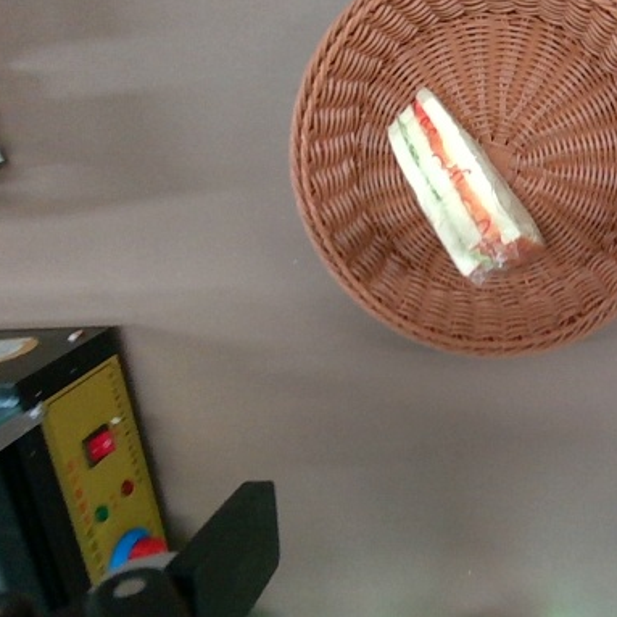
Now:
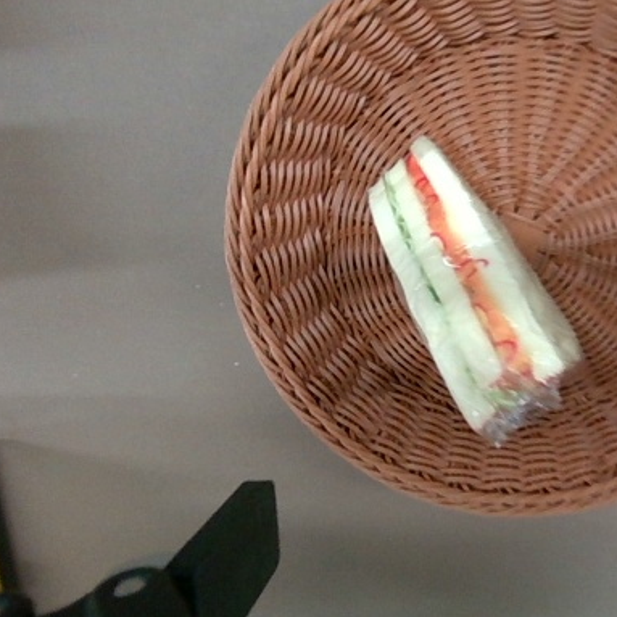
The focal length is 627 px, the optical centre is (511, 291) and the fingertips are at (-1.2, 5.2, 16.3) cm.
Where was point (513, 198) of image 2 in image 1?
[489, 130]
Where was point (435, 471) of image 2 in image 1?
[442, 327]
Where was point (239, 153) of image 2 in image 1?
[298, 104]
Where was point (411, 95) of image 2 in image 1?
[414, 58]
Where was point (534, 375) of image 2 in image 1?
[502, 241]
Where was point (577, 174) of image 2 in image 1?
[534, 111]
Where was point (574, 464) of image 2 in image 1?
[540, 320]
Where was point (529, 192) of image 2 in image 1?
[501, 125]
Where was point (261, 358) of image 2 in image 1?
[318, 249]
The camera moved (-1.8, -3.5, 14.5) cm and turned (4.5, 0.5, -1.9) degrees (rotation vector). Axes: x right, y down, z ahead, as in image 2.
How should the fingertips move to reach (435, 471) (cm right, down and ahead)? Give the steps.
Same point in image 1: (442, 327)
Lens distortion: small
Without the rotation = (442, 327) rotated by (-4.5, -0.5, 1.9) degrees = (434, 374)
Disparity in y = 374 - 471 = -97 px
Pixels from centre = 374 - 291 = 83 px
Depth = (focal length · move down - pixels from centre · move ahead) / disparity = (627 · (-3.5) - 83 · 14.5) / (-97) = (-2194.5 - 1203.5) / (-97) = -3398 / (-97) = 35.0 cm
Right of the camera = (x - centre x) · depth / focal length = (435 - 511) · 35.0 / 627 = -4.2 cm
Down from the camera = (y - centre y) · depth / focal length = (471 - 291) · 35.0 / 627 = 10.0 cm
Offset = (right, down, depth) - fingertips = (-4.2, 10.0, 35.0) - (-1.2, 5.2, 16.3) = (-3.0, 4.8, 18.7) cm
Between the fingers? no
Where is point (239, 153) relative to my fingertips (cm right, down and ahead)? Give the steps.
Same point in image 1: (298, 104)
Lens distortion: small
Without the rotation = (298, 104) rotated by (-4.5, -0.5, 1.9) degrees = (302, 149)
Disparity in x = 302 - 239 = 63 px
Pixels from centre = 302 - 511 = -209 px
Depth = (focal length · move right - pixels from centre · move ahead) / disparity = (627 · (-1.8) - (-209) · 14.5) / 63 = (-1128.6 - (-3030.5)) / 63 = 1901.9 / 63 = 30.2 cm
Right of the camera = (x - centre x) · depth / focal length = (239 - 511) · 30.2 / 627 = -13.1 cm
Down from the camera = (y - centre y) · depth / focal length = (153 - 291) · 30.2 / 627 = -6.6 cm
Offset = (right, down, depth) - fingertips = (-13.1, -6.6, 30.2) - (-1.2, 5.2, 16.3) = (-11.9, -11.8, 13.9) cm
Between the fingers? no
